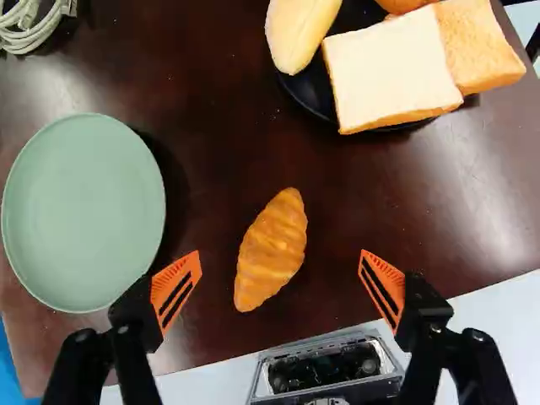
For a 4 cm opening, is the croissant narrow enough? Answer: No
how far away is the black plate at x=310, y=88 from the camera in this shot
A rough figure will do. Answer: Roughly 24 cm
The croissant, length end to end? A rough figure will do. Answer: Roughly 12 cm
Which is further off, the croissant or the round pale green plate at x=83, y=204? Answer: The round pale green plate
